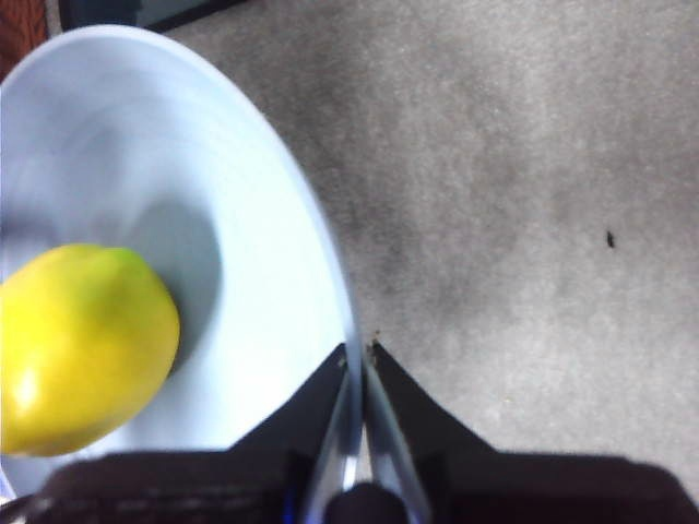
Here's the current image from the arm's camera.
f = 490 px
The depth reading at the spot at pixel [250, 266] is 16.9 centimeters.
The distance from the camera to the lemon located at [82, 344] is 15.4 centimeters.
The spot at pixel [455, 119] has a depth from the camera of 18.5 centimeters.
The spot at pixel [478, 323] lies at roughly 18.7 centimeters from the camera.
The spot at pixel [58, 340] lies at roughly 15.1 centimeters from the camera.
